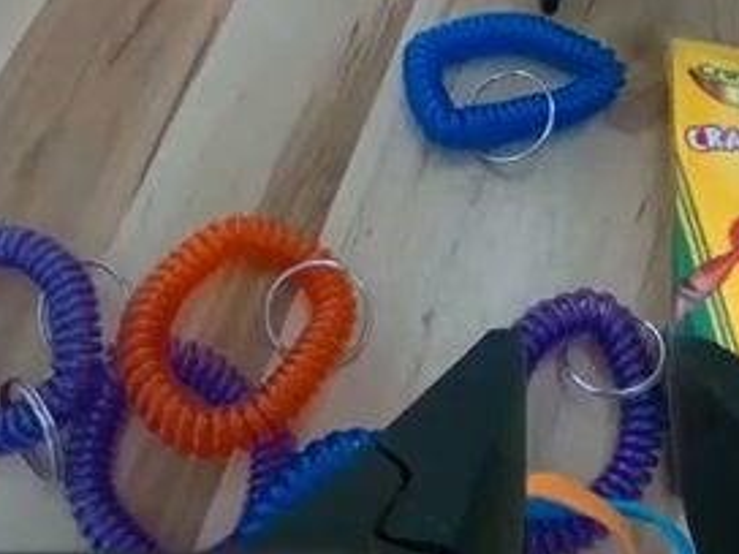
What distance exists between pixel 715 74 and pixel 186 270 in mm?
137

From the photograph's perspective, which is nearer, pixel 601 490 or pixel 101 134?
pixel 601 490

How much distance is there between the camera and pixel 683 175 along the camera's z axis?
7.94 inches

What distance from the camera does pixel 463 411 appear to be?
0.08 metres

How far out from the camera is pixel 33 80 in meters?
0.23

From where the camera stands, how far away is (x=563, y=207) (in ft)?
0.71

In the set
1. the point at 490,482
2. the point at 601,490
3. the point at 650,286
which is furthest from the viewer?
the point at 650,286

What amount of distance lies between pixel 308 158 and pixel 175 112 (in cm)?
3.5

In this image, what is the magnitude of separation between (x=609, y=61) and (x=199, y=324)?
12.1 centimetres

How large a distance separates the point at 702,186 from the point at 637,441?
0.06 m

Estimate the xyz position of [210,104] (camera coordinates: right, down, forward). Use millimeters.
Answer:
(-39, -43, 228)

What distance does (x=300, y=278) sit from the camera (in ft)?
0.67

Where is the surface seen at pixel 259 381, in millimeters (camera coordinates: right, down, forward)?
(-23, 23, 204)

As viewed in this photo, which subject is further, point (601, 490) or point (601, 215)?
point (601, 215)

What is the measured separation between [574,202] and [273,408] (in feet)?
0.29

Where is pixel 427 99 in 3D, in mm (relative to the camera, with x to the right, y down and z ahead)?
(15, -44, 217)

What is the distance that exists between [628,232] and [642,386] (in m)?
0.04

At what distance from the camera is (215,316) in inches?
8.20

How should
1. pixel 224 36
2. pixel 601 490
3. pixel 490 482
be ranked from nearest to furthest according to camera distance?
1. pixel 490 482
2. pixel 601 490
3. pixel 224 36

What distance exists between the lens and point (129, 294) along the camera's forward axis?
201mm

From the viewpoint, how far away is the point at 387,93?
0.23 metres

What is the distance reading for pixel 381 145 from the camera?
223 millimetres
